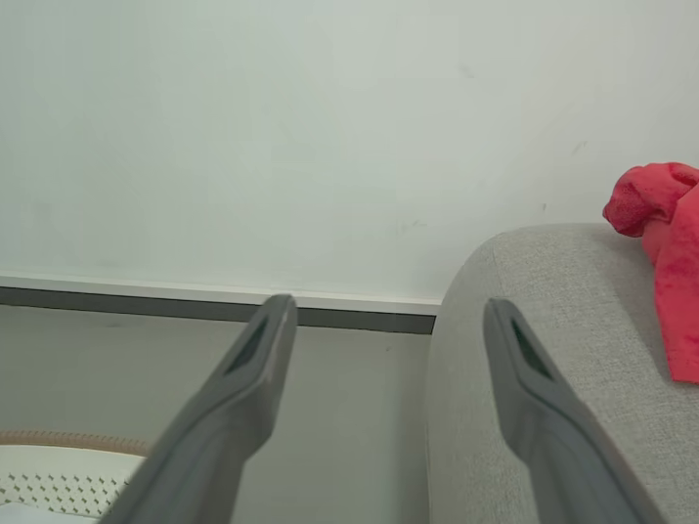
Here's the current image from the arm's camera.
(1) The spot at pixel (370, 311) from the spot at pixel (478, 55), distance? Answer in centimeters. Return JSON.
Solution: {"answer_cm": 43.0}
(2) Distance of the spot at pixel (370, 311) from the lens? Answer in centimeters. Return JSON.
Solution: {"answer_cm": 81.5}
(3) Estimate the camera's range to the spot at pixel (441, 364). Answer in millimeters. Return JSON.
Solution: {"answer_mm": 446}
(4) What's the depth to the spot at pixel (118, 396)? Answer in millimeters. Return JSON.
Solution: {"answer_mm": 725}
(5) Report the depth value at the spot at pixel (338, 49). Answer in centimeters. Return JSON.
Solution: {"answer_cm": 62.1}
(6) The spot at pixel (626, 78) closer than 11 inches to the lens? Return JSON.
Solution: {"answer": false}
